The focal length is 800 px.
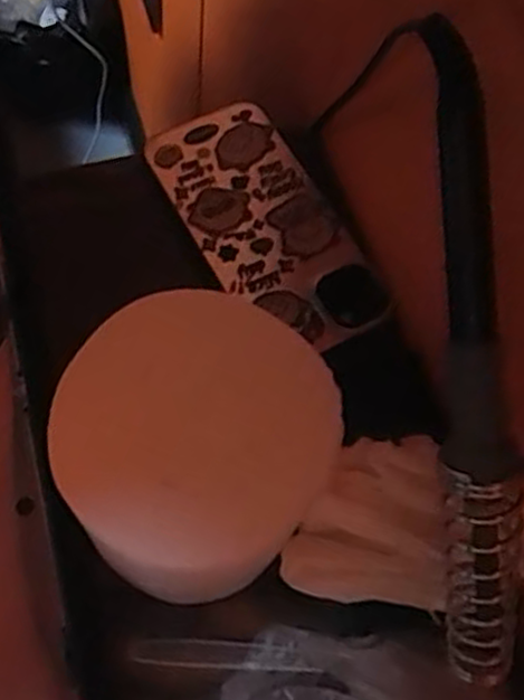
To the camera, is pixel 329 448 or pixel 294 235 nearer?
pixel 329 448

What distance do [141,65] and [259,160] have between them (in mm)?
739

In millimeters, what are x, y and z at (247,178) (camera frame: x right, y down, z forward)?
(-8, -89, 406)

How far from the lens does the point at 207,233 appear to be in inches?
15.45

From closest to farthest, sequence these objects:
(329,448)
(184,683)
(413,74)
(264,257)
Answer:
1. (329,448)
2. (413,74)
3. (184,683)
4. (264,257)

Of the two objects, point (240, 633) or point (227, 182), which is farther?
point (227, 182)

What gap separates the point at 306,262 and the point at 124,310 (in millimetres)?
134

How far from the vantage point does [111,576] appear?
32.8 cm

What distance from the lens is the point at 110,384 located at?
27.0 cm

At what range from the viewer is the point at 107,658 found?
321mm

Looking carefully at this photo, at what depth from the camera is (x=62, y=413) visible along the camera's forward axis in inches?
10.34

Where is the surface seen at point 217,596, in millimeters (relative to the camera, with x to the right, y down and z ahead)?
(-19, 100, 334)

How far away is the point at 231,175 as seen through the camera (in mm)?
405

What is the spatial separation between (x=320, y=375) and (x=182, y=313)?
52 mm

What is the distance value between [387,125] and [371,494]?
0.15m

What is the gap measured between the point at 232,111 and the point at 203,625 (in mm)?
256

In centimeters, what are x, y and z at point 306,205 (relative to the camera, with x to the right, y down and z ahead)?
(2.2, -7.4, 40.3)

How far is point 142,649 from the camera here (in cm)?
32.5

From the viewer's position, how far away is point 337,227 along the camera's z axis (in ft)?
1.31

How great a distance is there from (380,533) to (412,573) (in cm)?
1.8

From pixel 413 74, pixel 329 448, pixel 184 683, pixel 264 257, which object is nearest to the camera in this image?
pixel 329 448

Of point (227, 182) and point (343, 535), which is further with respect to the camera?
point (227, 182)

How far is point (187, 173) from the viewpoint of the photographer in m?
0.41
